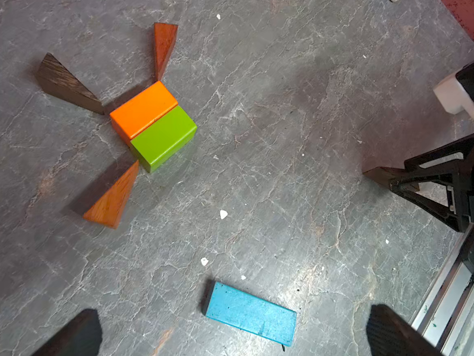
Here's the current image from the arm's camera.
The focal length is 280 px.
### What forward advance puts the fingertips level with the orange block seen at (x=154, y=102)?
20.7 cm.

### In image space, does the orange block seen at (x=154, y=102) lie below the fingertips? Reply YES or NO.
NO.

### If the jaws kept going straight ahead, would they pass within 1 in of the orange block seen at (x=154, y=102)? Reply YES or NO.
NO.

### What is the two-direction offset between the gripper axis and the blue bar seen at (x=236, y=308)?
Right by 0.2 cm, down by 14.1 cm.

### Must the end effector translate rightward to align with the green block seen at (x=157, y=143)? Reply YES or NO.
NO.

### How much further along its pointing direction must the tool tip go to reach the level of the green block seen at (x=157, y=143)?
18.1 cm.

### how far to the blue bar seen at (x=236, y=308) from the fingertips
18.0 cm.

